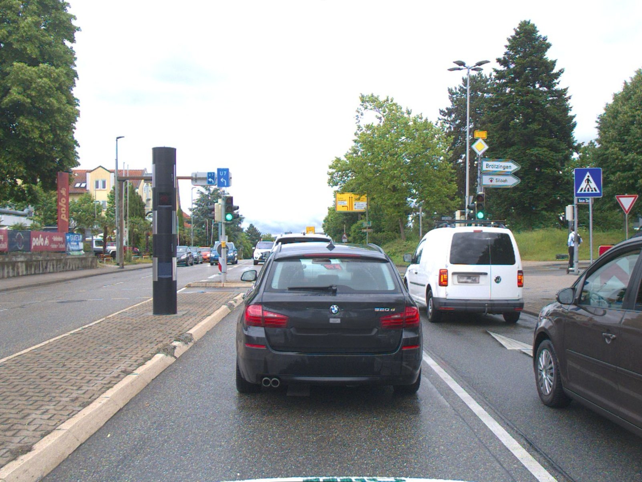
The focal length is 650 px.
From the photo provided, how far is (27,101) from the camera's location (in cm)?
3504

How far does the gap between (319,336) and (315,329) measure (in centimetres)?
8

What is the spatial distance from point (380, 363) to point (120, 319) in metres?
7.15

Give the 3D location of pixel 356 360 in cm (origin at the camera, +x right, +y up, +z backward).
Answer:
(30, -98, -558)

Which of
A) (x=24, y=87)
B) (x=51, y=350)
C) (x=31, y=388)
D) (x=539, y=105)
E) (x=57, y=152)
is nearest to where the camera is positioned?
(x=31, y=388)

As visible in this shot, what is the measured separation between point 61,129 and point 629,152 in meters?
41.7

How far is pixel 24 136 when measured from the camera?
117 feet

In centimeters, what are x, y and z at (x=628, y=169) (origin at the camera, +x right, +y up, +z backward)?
(2521, 560, -5300)

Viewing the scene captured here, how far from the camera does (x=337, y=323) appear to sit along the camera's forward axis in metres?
5.61

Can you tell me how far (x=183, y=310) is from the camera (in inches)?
509

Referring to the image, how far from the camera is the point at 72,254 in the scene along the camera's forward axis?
3670cm

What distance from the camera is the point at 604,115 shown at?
182 ft

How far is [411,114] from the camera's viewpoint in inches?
2244

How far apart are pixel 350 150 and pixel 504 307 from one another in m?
44.4

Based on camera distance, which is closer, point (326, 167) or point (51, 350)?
point (51, 350)

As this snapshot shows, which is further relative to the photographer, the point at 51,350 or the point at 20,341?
the point at 20,341

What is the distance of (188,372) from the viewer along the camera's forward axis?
740 centimetres

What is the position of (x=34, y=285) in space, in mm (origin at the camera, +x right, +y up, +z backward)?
(-11220, -1660, -25364)

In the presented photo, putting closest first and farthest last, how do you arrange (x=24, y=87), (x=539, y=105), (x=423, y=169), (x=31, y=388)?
(x=31, y=388) < (x=24, y=87) < (x=423, y=169) < (x=539, y=105)

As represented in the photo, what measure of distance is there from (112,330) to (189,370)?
2979mm

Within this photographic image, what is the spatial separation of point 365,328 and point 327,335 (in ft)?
1.13

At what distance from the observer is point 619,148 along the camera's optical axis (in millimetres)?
52541

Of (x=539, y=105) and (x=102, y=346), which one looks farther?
(x=539, y=105)
